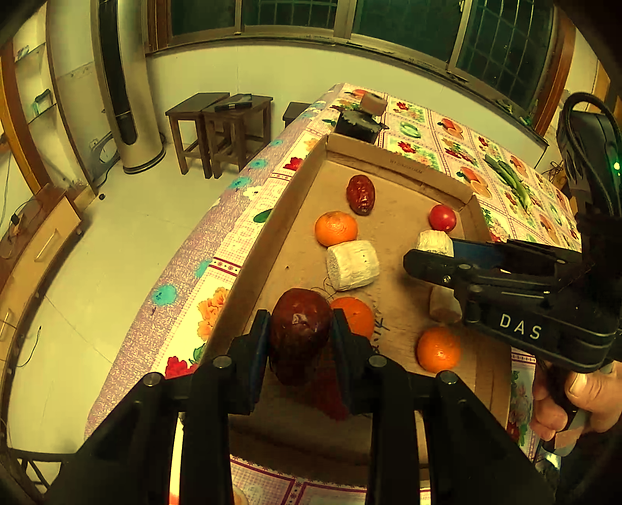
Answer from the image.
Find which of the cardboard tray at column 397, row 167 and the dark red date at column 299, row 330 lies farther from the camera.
My answer is the cardboard tray.

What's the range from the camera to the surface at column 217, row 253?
184 mm.

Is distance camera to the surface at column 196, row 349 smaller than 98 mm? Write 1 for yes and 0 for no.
0

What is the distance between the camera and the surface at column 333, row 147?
264 mm, roughly.

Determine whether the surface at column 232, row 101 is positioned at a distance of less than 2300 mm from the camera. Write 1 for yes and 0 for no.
1

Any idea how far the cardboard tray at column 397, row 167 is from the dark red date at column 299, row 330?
Looks like 238 mm.

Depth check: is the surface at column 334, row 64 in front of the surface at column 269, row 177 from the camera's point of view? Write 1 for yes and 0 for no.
0

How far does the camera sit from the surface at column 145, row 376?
It's roughly 64 mm from the lens.

